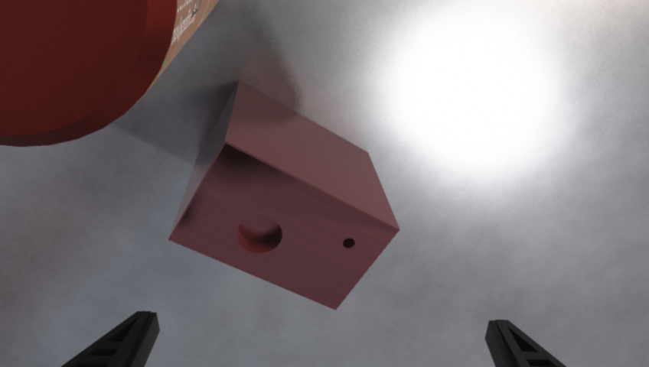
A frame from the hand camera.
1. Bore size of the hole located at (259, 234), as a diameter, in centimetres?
Around 1.6 cm.
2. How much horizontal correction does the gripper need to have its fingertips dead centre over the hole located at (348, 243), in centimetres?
Around 1.3 cm.
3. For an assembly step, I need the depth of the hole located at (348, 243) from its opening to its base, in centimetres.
Around 0.4 cm.
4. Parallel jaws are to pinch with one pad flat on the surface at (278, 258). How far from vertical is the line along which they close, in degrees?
Around 0°.
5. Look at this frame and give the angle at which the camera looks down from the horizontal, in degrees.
Around 62°.
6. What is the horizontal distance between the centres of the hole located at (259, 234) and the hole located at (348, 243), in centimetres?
Around 3.2 cm.
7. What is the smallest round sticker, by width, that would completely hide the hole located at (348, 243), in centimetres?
Around 0.5 cm.
